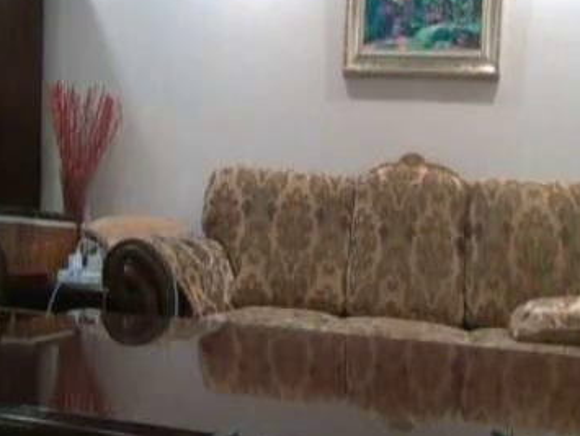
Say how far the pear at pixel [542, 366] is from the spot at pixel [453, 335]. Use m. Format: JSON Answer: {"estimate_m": null}
Pick the farther one: the spot at pixel [2, 227] or the spot at pixel [25, 26]. Format: JSON Answer: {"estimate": "spot at pixel [25, 26]"}
distance camera the table at pixel [383, 394]
Use m. Format: JSON Answer: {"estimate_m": 0.91}
